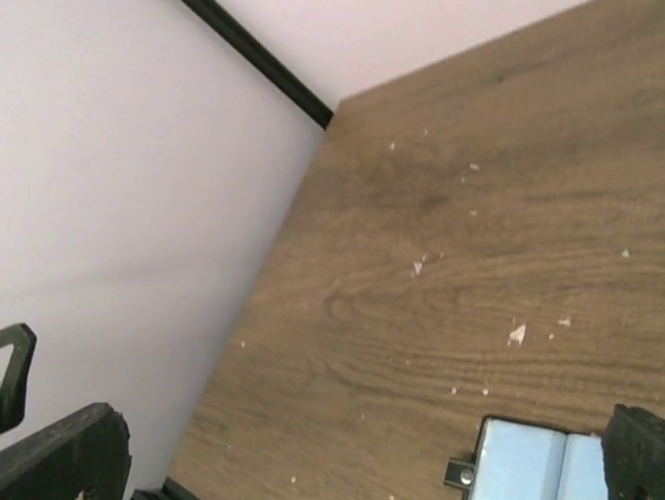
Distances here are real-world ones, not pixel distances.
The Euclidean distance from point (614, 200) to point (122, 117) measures 685 millimetres.
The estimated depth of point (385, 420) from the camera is 503 millimetres.
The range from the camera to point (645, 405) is 343 millimetres.
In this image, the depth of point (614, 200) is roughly 444 millimetres.
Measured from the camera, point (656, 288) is 378 millimetres away.
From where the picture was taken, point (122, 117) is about 791 millimetres away.
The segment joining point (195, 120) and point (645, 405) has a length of 760 millimetres.
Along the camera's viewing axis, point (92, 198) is 759 millimetres out.
